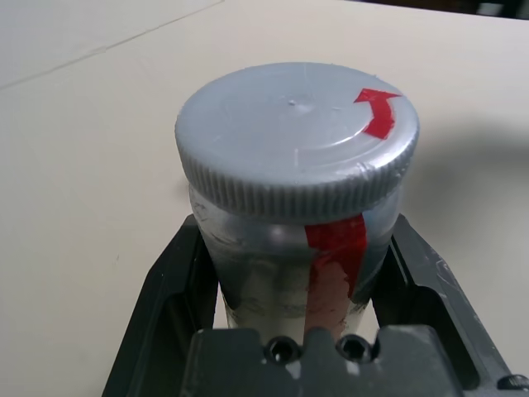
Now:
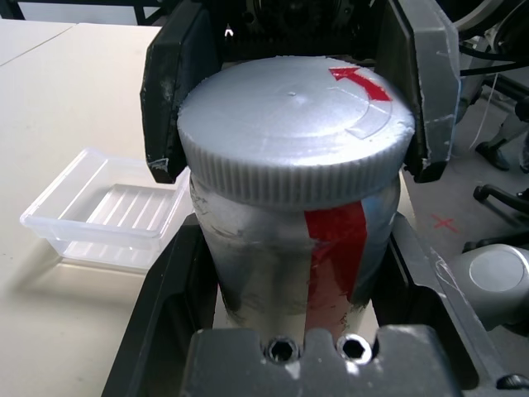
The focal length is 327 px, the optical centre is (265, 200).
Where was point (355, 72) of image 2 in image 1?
moved
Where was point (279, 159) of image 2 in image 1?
moved
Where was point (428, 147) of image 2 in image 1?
moved
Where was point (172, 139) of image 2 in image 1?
moved
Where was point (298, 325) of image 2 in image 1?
moved
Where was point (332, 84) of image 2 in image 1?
moved
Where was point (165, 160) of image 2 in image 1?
moved
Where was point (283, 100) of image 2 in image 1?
moved
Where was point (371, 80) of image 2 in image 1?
moved
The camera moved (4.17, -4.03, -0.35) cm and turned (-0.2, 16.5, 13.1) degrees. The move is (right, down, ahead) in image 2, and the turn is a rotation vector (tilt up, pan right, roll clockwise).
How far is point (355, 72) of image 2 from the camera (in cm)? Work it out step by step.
In image 1: it moved, so can't triangulate
Depth ≈ 8.9 cm
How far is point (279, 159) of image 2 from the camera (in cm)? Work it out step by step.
In image 1: it moved, so can't triangulate
Depth ≈ 6.2 cm
